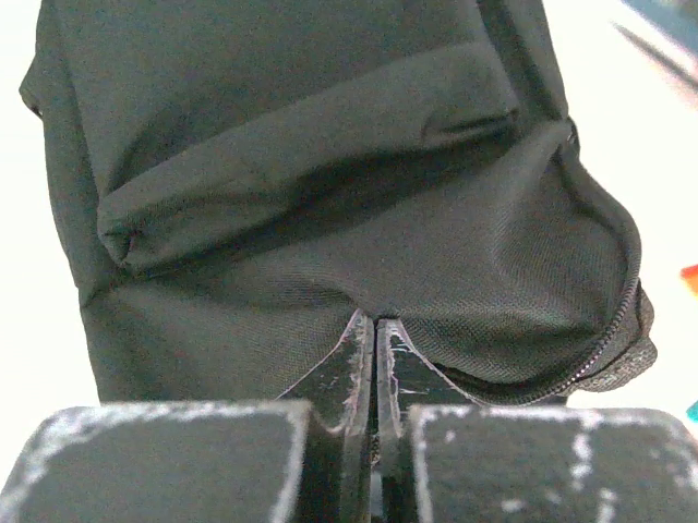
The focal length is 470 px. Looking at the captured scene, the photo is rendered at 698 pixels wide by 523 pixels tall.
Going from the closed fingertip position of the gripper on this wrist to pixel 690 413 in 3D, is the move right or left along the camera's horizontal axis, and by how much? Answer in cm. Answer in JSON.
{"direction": "right", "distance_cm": 28.6}

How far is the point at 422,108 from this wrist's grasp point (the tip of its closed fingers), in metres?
0.09

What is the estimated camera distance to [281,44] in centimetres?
22.5

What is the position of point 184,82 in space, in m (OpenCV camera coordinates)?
(-0.078, -0.086, 0.230)

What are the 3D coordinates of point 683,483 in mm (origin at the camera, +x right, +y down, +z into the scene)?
(22, 15, 29)

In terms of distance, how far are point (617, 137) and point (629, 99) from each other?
0.03 meters

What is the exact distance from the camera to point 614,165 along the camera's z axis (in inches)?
14.48

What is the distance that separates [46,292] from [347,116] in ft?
1.00

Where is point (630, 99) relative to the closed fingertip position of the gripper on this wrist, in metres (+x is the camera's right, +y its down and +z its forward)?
(0.221, -0.151, 0.216)

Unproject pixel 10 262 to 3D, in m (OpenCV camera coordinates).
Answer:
(-0.257, 0.000, 0.372)

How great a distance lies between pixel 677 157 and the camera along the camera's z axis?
1.206 feet

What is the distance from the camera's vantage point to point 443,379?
8.8cm

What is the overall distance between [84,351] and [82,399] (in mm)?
38

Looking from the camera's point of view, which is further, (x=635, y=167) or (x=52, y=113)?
(x=635, y=167)

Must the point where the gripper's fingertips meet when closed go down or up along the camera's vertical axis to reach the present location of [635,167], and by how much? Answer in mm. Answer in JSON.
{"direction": "up", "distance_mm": 96}

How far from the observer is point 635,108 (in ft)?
1.20

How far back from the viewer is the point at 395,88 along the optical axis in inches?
7.47

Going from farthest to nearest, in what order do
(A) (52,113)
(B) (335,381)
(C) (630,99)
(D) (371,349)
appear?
(C) (630,99)
(A) (52,113)
(D) (371,349)
(B) (335,381)

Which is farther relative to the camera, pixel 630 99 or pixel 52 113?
pixel 630 99

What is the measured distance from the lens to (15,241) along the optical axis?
1.218 ft

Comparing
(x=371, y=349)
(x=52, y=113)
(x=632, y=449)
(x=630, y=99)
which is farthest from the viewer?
(x=630, y=99)

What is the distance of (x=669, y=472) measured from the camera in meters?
0.03

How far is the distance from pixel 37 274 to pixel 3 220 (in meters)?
0.05

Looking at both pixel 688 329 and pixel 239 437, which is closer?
pixel 239 437

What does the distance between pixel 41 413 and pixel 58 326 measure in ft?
0.23

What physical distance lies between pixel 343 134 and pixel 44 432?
17.0 centimetres

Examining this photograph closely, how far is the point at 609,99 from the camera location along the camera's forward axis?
0.36 metres
